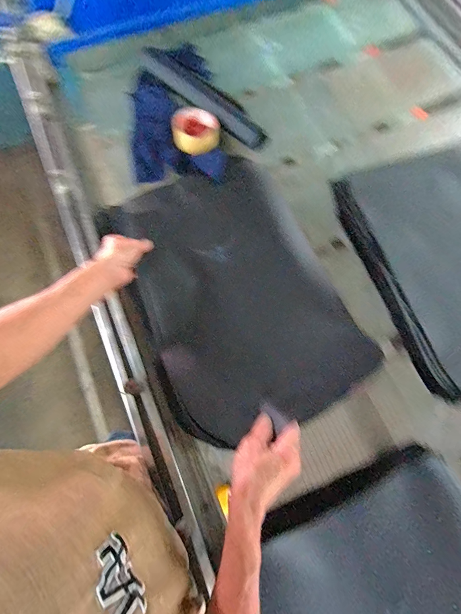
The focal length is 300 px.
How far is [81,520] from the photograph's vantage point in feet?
0.80

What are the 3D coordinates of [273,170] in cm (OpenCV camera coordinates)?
(9.4, -29.5, 64.8)

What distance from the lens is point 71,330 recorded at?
119.0 cm

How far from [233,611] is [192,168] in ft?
2.22

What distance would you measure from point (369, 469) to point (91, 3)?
102.2 centimetres

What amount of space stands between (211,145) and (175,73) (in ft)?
0.64

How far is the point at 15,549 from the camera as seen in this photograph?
0.19m

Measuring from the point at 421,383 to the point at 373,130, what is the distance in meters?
0.57

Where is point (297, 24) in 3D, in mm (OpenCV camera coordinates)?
(163, -692, 732)

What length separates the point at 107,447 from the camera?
52.3 cm

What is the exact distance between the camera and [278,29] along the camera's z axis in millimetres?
725

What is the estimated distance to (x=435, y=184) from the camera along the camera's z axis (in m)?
0.59

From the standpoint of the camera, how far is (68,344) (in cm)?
120.4

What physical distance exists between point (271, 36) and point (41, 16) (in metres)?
0.50

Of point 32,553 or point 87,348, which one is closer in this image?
point 32,553

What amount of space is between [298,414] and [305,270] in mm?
264

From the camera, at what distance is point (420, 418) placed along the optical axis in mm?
525

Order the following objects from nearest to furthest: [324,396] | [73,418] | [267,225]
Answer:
[324,396] < [267,225] < [73,418]

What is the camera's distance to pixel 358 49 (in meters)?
0.74

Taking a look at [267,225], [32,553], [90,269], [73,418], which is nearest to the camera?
[32,553]

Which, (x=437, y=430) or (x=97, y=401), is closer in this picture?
(x=437, y=430)

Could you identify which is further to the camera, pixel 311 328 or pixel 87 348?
pixel 87 348

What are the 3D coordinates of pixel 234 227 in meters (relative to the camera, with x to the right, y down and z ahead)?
(0.008, -0.160, 0.597)
